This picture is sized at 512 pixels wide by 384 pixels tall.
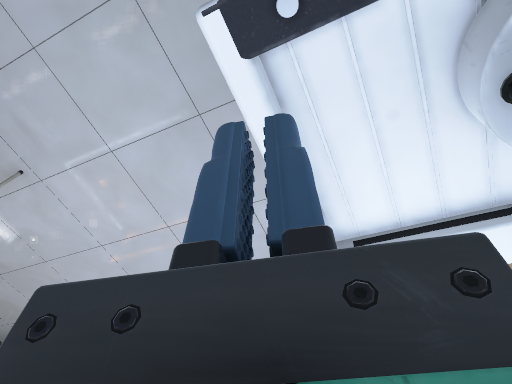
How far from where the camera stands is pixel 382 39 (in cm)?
26.2

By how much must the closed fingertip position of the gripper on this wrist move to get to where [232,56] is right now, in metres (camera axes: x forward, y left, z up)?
(0.138, 0.020, 0.089)

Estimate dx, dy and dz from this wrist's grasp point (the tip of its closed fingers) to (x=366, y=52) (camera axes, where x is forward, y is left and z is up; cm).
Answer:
(15.0, -9.2, 9.8)

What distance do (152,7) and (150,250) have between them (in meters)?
1.55

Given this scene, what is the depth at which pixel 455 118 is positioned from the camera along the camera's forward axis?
29.0 centimetres

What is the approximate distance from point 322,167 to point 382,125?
0.07 meters

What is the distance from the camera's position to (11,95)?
5.646 ft

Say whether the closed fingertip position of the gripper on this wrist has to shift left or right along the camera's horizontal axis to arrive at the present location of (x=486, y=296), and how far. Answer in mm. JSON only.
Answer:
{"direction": "right", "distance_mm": 29}

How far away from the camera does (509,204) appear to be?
332 millimetres

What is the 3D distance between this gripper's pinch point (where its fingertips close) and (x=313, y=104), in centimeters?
19.9

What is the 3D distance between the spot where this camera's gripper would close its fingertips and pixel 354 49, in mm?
198

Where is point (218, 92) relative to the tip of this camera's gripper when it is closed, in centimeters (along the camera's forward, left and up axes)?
(143.4, 18.3, 46.3)

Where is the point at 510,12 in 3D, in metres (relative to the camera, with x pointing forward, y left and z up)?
(0.205, -0.163, 0.115)

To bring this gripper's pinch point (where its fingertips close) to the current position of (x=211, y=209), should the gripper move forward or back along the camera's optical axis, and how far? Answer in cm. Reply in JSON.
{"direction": "back", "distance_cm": 4.2}

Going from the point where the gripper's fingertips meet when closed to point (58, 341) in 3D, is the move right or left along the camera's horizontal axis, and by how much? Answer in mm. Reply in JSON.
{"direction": "left", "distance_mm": 31}

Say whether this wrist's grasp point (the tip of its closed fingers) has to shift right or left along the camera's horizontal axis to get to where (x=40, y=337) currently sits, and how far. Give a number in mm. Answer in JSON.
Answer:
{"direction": "left", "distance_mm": 34}

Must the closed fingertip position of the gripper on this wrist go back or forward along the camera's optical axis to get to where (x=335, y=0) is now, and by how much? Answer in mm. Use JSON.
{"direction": "forward", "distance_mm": 106}

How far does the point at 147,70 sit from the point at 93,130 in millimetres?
509

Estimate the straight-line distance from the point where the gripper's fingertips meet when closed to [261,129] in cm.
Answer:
17.5

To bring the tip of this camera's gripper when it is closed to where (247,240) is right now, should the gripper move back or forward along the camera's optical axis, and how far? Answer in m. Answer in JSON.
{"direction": "back", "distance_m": 0.037}
